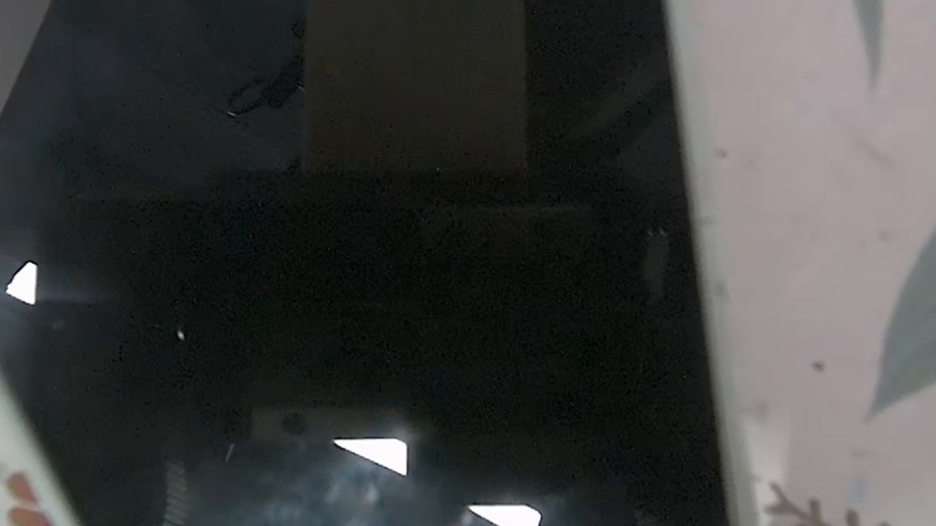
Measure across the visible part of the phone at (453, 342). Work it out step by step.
Actual span ≈ 7.8 cm
Opposite edges: (24, 427), (700, 294)
Apparent span = √((700 − 24)² + (427 − 294)²) = 689 px
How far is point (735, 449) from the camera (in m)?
0.083
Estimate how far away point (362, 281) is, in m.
0.077
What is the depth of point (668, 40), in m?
0.070
